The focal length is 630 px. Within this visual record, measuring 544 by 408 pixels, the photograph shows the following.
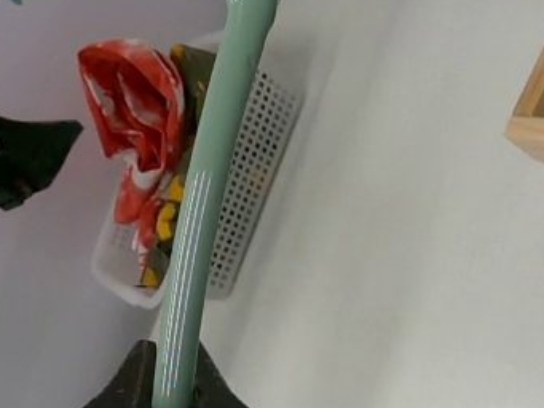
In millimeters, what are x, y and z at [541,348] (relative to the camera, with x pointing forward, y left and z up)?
(443, -182, -99)

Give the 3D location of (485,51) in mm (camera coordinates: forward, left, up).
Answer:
(593, -185, 132)

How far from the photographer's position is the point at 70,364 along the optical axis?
2.932 feet

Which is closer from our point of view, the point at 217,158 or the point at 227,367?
the point at 217,158

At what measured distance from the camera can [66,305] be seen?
88.1 centimetres

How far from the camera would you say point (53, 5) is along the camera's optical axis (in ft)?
2.737

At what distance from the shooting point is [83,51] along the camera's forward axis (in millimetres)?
679

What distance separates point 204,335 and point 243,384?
4.44 inches

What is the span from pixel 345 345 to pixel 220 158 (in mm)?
505

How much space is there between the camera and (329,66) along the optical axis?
0.777 metres

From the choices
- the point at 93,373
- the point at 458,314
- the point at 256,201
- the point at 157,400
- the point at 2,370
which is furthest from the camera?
the point at 93,373

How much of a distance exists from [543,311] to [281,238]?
12.64 inches

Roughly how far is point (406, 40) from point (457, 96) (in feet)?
0.379

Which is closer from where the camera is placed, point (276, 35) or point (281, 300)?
point (281, 300)

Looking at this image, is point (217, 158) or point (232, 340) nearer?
point (217, 158)

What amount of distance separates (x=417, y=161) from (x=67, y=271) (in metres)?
0.526

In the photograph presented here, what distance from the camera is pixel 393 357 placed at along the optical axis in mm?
534

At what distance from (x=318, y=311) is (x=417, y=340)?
0.126m

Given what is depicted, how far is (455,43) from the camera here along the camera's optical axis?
24.72 inches

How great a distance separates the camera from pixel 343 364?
573 mm

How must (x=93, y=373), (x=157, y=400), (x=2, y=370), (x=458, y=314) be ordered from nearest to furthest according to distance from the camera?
(x=157, y=400), (x=458, y=314), (x=2, y=370), (x=93, y=373)

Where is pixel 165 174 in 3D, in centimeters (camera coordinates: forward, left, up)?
(68.1, 11.7, 3.2)

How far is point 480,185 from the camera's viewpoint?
1.766 feet
